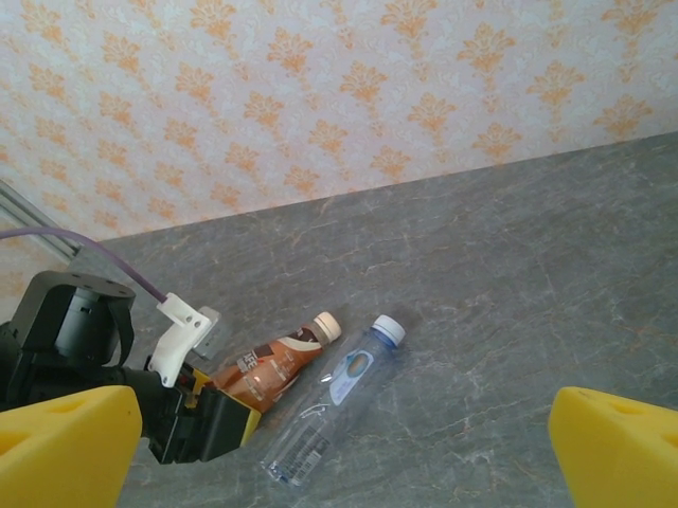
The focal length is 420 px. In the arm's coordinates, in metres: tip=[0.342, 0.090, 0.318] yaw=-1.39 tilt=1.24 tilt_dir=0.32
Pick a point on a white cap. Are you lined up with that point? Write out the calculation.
White cap: at (387, 325)
Going straight down, the gripper lands: below the image
Gap right in the image ≈ -0.055 m
Gap up in the image ≈ 0.190 m
Image right, in the arm's axes = (cos(yaw), sin(yaw)) = (cos(-1.39), sin(-1.39)) = (0.180, -0.984)
Image up, in the arm's axes = (-sin(yaw), cos(yaw)) = (0.984, 0.180)
Move = gap right × image right + gap up × image up = -0.055 × (0.180, -0.984) + 0.190 × (0.984, 0.180) = (0.177, 0.088) m
New position = tip + move = (0.342, 0.090) + (0.177, 0.088) = (0.519, 0.178) m
Length of the move = √(0.177² + 0.088²) = 0.198 m
Lined up (within 0.02 m)? 0.198 ≥ 0.02, so no
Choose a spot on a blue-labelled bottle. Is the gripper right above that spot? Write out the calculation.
Blue-labelled bottle: at (358, 369)
Going straight down, the gripper lands: below the image
Gap right in the image ≈ -0.095 m
Gap up in the image ≈ 0.163 m
Image right, in the arm's axes = (cos(yaw), sin(yaw)) = (cos(-1.39), sin(-1.39)) = (0.180, -0.984)
Image up, in the arm's axes = (-sin(yaw), cos(yaw)) = (0.984, 0.180)
Move = gap right × image right + gap up × image up = -0.095 × (0.180, -0.984) + 0.163 × (0.984, 0.180) = (0.143, 0.123) m
New position = tip + move = (0.342, 0.090) + (0.143, 0.123) = (0.485, 0.213) m
Length of the move = √(0.143² + 0.123²) = 0.189 m
Lined up (within 0.02 m)? 0.189 ≥ 0.02, so no
